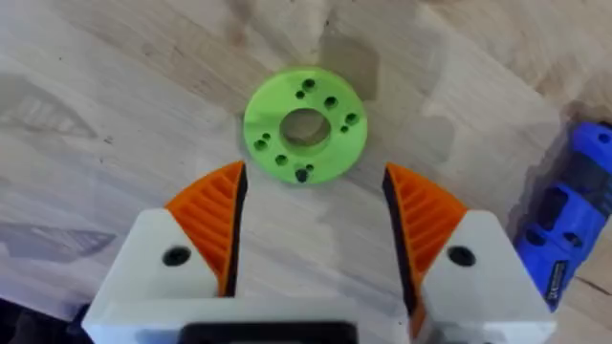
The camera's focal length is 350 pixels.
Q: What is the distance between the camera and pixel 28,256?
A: 324 millimetres
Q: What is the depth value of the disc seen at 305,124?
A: 259 millimetres
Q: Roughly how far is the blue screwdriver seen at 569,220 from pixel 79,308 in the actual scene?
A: 448 millimetres
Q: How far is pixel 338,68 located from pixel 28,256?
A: 326 millimetres
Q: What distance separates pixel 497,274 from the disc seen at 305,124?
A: 182 millimetres
